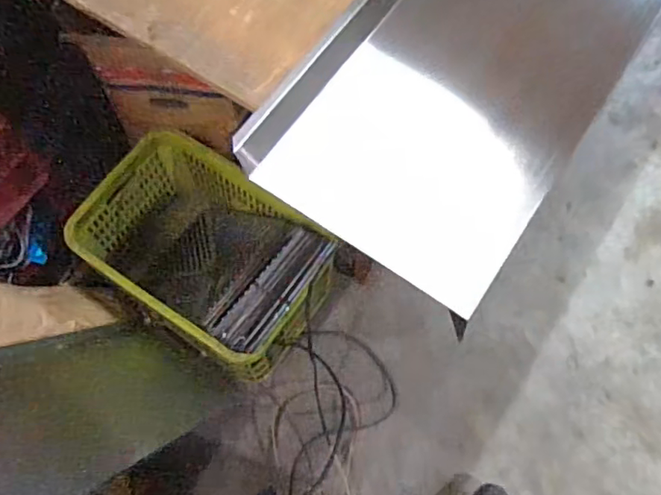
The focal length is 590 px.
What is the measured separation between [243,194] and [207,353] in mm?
374

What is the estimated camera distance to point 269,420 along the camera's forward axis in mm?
1308

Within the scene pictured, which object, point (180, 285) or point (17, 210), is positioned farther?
point (180, 285)

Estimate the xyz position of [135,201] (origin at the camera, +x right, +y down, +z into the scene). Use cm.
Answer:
(-44.5, -10.1, 133.4)

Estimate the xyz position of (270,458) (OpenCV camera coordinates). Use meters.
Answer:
(-0.135, 0.472, 1.285)

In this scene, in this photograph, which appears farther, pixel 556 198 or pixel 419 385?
pixel 556 198

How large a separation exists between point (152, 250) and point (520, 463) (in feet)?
3.250

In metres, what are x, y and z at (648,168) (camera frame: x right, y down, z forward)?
(0.853, -0.209, 1.596)

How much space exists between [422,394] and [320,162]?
766 millimetres

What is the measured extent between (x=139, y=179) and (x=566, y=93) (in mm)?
895

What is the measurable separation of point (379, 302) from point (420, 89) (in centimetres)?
66.3

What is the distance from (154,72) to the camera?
1231 millimetres

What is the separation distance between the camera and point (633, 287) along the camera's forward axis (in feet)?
4.898

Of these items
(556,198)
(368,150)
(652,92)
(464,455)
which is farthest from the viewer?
(652,92)

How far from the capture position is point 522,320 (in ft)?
4.741

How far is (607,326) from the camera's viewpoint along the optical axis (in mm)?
1452

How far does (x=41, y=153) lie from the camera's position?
124.7 cm

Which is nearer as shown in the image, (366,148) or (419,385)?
(366,148)

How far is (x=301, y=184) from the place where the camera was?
0.782 metres

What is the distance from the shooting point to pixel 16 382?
1.034 meters

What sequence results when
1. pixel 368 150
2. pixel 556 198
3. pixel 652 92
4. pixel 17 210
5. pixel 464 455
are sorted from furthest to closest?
pixel 652 92
pixel 556 198
pixel 464 455
pixel 17 210
pixel 368 150

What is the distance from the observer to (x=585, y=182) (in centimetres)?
156.4

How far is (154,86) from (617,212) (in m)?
1.189
